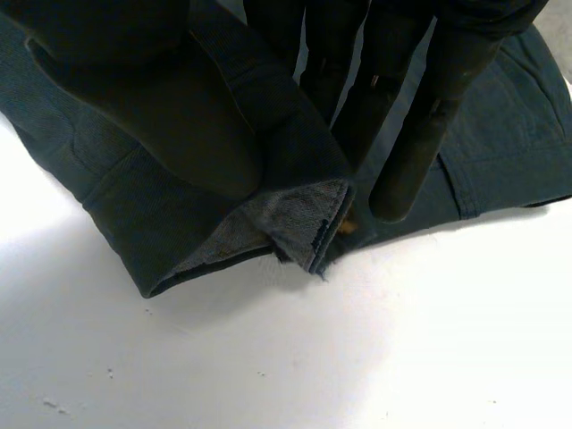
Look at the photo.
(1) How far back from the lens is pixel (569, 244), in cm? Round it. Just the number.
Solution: 30
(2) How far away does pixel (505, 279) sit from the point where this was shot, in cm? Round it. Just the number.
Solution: 23
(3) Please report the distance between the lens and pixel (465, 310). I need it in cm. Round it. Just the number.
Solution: 20
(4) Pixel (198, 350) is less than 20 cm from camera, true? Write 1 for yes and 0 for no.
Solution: 1
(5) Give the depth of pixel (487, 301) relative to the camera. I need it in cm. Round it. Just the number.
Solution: 21
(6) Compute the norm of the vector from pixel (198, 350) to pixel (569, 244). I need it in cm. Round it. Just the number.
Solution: 32
